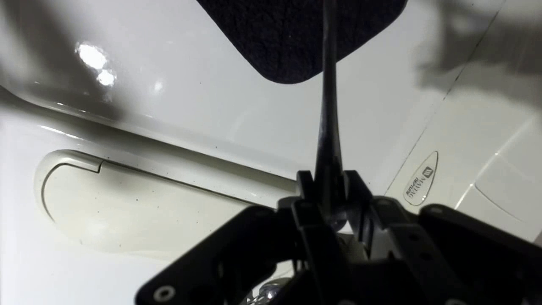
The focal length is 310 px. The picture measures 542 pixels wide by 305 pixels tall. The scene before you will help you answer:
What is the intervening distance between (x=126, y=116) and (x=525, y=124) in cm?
37.8

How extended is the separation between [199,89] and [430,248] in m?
0.266

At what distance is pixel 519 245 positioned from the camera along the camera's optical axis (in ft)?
0.334

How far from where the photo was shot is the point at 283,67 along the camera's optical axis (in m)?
0.294

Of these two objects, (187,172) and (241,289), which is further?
(187,172)

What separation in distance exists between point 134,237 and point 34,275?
0.585ft

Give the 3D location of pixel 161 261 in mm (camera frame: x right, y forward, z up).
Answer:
(-146, 407, -140)

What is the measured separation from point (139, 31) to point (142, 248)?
0.820 ft

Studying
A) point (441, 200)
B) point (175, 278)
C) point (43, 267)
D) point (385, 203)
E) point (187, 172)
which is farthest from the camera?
point (43, 267)

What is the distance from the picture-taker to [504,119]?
280mm

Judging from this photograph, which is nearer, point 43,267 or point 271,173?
point 271,173

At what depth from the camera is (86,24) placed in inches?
11.08

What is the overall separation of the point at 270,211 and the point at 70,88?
11.28 inches

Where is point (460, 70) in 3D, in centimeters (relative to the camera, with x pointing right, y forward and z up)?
(18.4, 30.4, 8.3)

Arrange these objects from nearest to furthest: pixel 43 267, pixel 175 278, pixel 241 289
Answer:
pixel 175 278, pixel 241 289, pixel 43 267

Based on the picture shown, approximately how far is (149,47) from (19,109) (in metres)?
0.155

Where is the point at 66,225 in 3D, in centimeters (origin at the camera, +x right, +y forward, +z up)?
(-24.8, 37.2, -8.4)

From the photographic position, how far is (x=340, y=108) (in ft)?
1.058

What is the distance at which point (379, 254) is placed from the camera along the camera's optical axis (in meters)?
0.117

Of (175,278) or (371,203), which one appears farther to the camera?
(371,203)

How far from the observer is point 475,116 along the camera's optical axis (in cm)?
29.3

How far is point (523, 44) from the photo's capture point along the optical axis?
11.11 inches

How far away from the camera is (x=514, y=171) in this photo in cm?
27.1
